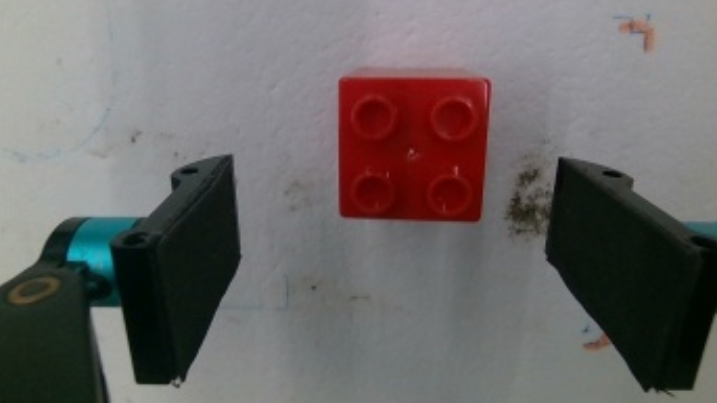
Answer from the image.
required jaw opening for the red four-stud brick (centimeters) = 3
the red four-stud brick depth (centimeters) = 9
